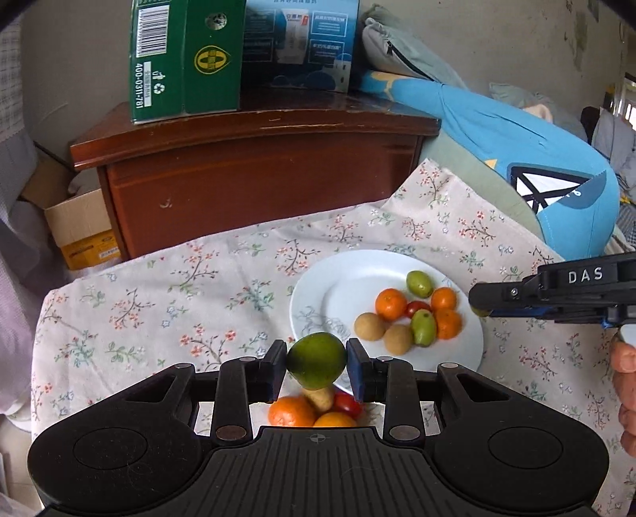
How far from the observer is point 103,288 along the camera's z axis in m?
0.29

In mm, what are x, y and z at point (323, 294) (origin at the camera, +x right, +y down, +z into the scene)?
(5, 21, 313)

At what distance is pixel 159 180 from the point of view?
284mm

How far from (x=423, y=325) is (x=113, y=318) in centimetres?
32.1

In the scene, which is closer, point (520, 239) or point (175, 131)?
point (175, 131)

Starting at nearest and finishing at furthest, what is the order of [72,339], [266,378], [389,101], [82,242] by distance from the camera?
[266,378] < [72,339] < [82,242] < [389,101]

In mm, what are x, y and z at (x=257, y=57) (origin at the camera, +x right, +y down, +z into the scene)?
(-116, -412, 444)

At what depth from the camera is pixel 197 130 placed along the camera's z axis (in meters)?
0.26

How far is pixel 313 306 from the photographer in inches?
11.66

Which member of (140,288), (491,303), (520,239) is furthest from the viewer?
(520,239)

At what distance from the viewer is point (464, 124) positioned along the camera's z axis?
357mm

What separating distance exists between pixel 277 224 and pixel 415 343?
0.776ft

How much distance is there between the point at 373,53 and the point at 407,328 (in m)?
0.51

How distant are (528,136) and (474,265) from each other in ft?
0.66

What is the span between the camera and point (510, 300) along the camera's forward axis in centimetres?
16.4

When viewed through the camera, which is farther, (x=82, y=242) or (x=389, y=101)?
(x=389, y=101)

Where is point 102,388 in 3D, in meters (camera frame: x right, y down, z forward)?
(-0.197, 0.104, 0.203)

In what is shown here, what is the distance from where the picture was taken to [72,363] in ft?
0.69

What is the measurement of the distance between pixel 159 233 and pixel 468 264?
0.42m

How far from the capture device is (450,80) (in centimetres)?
42.9

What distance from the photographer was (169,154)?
0.884ft

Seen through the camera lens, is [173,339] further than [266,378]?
Yes

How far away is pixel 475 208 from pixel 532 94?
1.20 metres
